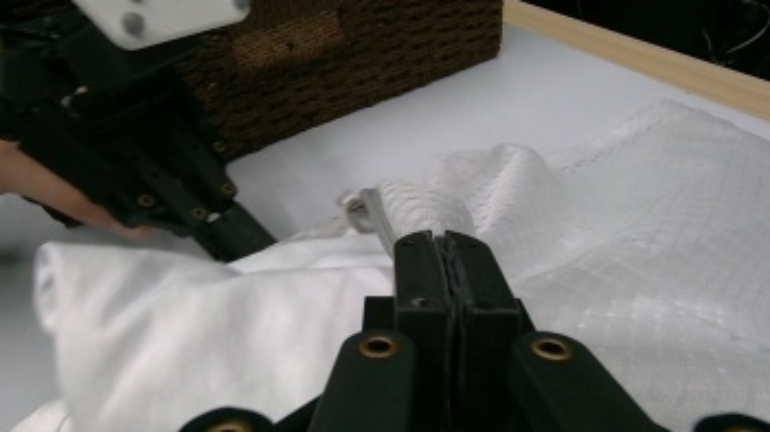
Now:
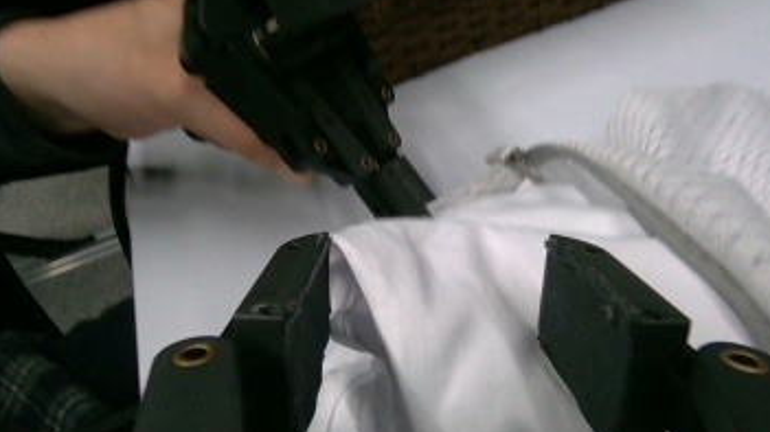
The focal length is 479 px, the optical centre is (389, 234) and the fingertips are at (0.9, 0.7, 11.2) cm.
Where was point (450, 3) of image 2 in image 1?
[277, 83]
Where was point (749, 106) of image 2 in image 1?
[520, 163]
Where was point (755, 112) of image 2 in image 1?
[523, 168]
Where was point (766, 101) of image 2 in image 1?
[538, 158]
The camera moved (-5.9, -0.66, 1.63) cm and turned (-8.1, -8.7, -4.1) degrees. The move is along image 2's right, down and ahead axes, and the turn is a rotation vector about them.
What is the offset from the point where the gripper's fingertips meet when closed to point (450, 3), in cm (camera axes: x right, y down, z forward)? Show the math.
In image 1: (277, 83)
Lens distortion: small
Corrected for the turn = (277, 83) rotated by (8.1, 8.7, 4.1) degrees = (361, 3)
Parallax in x = 361 - 450 = -89 px
Pixels from centre = 361 - 389 = -28 px
Depth = (focal length × move right - pixels from centre × move ahead) / parallax = (479 × (-5.9) - (-28) × 1.63) / (-89) = (-2826.1 - (-45.64)) / (-89) = -2780.46 / (-89) = 31.2 cm
Right of the camera ≈ 4.0 cm
Down from the camera ≈ -15.2 cm
Offset = (right, down, depth) - fingertips = (4.0, -15.2, 31.2) - (0.9, 0.7, 11.2) = (3.1, -15.9, 20.0) cm
If I closed now, would that point be between the fingertips? no
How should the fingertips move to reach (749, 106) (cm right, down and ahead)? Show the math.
In image 1: (520, 163)
Lens distortion: small
Corrected for the turn = (520, 163) rotated by (8.1, 8.7, 4.1) degrees = (616, 99)
Parallax in x = 616 - 749 = -133 px
Pixels from centre = 616 - 389 = 227 px
Depth = (focal length × move right - pixels from centre × move ahead) / parallax = (479 × (-5.9) - 227 × 1.63) / (-133) = (-2826.1 - 370.01) / (-133) = -3196.11 / (-133) = 24.0 cm
Right of the camera ≈ 18.2 cm
Down from the camera ≈ -6.5 cm
Offset = (right, down, depth) - fingertips = (18.2, -6.5, 24.0) - (0.9, 0.7, 11.2) = (17.3, -7.2, 12.8) cm
If I closed now, would that point be between the fingertips? no
